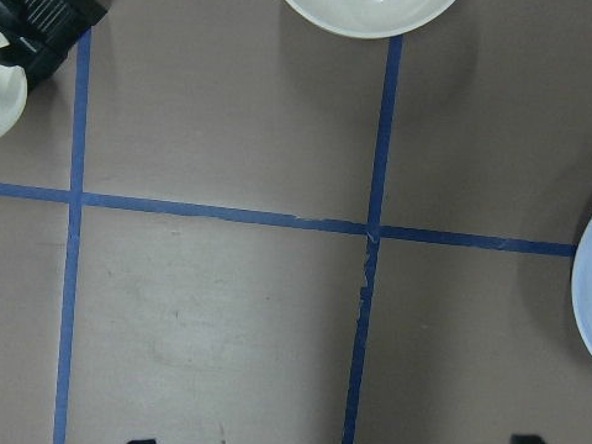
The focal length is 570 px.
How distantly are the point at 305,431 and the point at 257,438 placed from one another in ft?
0.14

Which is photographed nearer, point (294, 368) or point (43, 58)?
point (43, 58)

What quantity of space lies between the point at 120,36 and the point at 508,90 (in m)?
0.30

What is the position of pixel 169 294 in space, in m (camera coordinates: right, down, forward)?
(-0.103, 0.059, 0.464)

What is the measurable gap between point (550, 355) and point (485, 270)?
0.09m

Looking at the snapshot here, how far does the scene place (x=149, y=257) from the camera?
1.515 feet

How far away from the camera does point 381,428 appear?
47.4 cm

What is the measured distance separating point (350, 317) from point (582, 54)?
27.2 centimetres

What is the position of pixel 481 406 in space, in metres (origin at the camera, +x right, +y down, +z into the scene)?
(0.154, 0.154, 0.473)

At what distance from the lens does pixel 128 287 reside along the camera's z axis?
1.521 feet

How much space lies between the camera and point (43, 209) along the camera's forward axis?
45.8cm

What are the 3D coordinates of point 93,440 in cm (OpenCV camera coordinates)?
(-17.2, 18.5, 47.4)

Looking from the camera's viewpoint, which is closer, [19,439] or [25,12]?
[25,12]

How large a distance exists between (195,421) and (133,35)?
316 mm

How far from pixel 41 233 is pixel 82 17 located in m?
0.17

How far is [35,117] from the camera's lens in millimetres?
452

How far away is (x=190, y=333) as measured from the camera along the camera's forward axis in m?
0.47

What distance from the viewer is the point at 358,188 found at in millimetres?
458

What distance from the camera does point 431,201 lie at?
45.9cm

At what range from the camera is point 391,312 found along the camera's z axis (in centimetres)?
46.6
